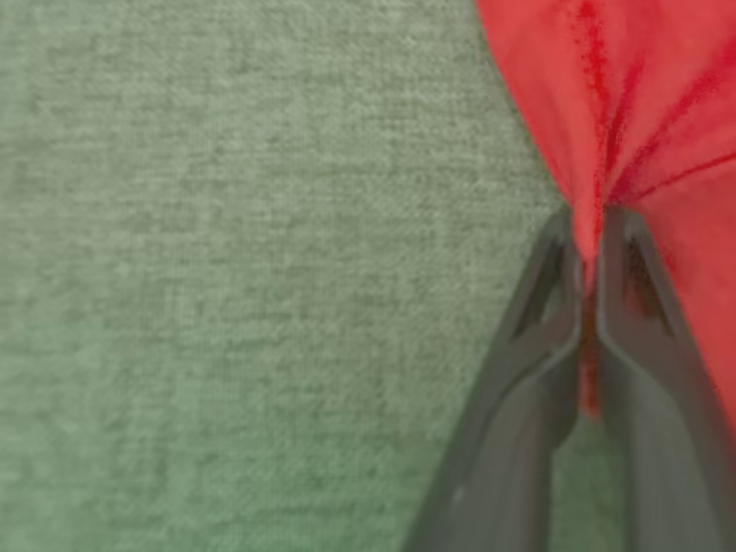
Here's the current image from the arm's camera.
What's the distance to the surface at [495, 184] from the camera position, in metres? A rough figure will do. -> Approximately 0.12 m.
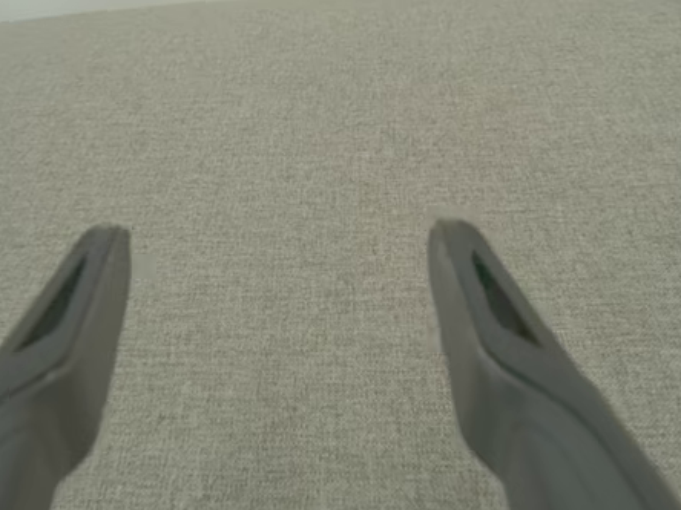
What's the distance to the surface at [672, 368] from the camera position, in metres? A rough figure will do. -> Approximately 0.20 m.
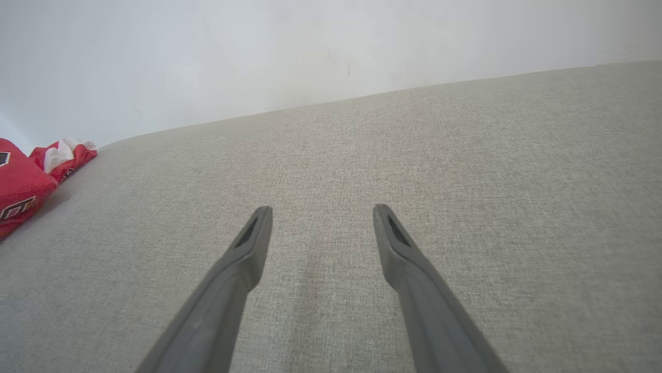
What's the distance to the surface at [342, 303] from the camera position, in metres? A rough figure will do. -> Approximately 0.13 m.
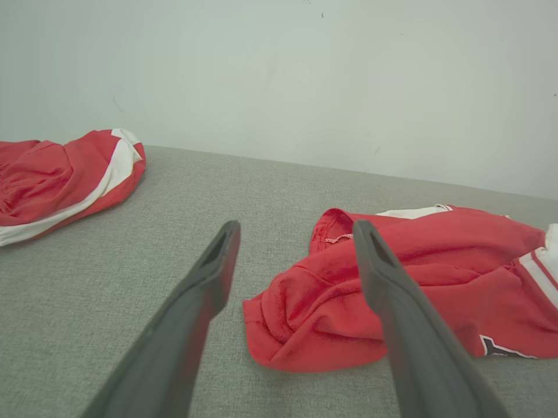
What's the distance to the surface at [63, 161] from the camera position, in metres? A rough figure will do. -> Approximately 0.30 m.
